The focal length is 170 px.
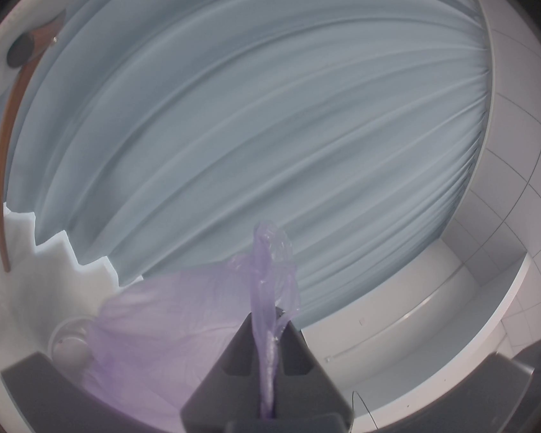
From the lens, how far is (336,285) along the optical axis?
125.7cm

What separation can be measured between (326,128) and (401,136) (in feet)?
1.267

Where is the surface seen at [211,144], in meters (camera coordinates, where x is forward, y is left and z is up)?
(0.368, 0.141, 0.176)

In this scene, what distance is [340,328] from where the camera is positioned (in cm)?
182.7

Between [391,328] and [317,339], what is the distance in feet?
3.485

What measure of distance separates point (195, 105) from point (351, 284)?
64.89 inches

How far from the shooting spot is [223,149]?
16.69 inches

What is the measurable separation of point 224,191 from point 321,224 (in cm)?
44.8

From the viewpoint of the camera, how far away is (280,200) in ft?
1.864

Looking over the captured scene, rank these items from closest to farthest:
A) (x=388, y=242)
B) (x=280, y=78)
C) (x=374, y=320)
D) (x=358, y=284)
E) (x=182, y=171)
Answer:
(x=280, y=78) < (x=182, y=171) < (x=388, y=242) < (x=358, y=284) < (x=374, y=320)

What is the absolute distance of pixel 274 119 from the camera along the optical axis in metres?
0.400

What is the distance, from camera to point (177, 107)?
1.009ft

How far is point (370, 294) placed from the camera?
1899mm

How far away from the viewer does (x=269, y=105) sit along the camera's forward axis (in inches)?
13.73

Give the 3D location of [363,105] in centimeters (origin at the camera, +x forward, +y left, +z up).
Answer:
(41.3, -28.3, 33.8)

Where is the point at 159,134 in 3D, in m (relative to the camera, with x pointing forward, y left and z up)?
(0.314, 0.253, 0.194)

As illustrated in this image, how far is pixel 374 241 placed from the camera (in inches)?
38.81

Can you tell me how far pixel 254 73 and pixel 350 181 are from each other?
1.483 feet

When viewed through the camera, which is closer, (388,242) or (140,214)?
(140,214)

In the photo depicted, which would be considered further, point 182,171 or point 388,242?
point 388,242

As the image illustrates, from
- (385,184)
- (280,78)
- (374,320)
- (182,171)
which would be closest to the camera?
(280,78)

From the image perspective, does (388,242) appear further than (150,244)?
Yes

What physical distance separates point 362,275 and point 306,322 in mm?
973
